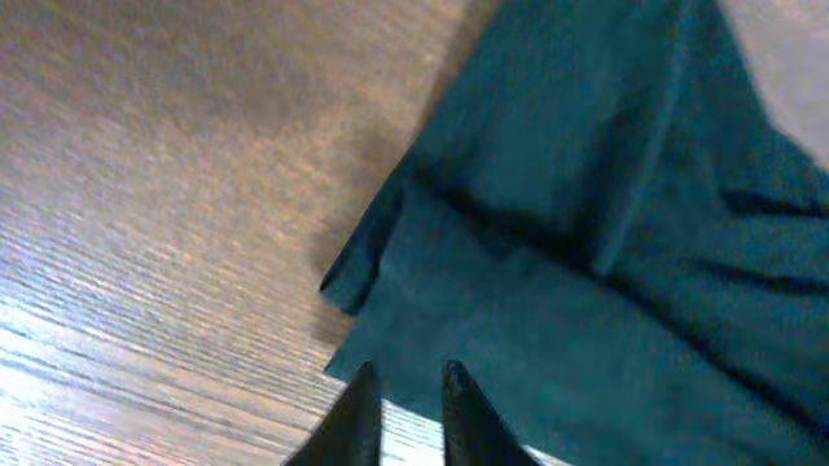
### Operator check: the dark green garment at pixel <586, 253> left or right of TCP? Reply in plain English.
Relative to the gripper, the dark green garment at pixel <586, 253> is on the right.

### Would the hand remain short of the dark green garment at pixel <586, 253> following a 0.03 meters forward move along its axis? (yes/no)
Yes

